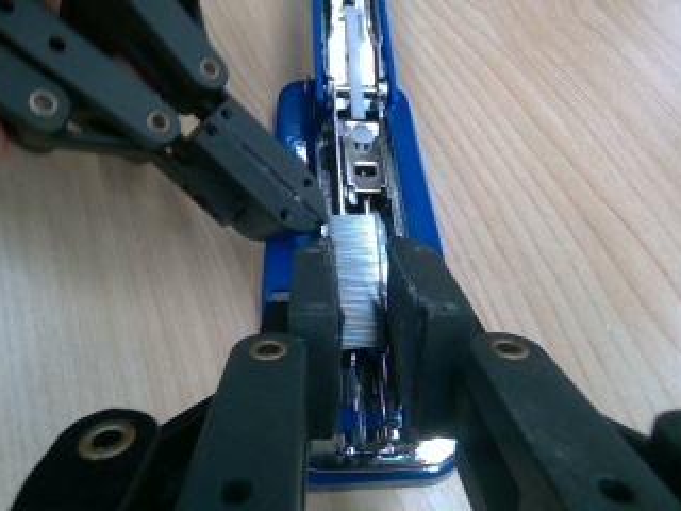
**Question:** In this picture, how far from the camera is the spot at (x=579, y=220) in cm? Return JSON.
**Answer:** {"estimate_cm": 17.1}

**Question:** In this image, which is closer: the spot at (x=473, y=150) or the spot at (x=586, y=22)? Return JSON.
**Answer:** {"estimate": "spot at (x=473, y=150)"}

**Question:** am i right that the spot at (x=26, y=218) is further from camera than the spot at (x=392, y=248)
Return JSON.
**Answer:** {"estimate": true}

**Question:** How far apart, point to point, are the spot at (x=26, y=218) and the spot at (x=554, y=258) in cm? Return JSON.
**Answer:** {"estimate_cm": 17.6}

**Question:** Need to know if the spot at (x=558, y=488) is further from the camera than the spot at (x=554, y=258). Return JSON.
**Answer:** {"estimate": false}

**Question:** Please give distance of the spot at (x=558, y=488) from the spot at (x=473, y=150). [cm] Return JSON.
**Answer:** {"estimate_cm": 15.0}

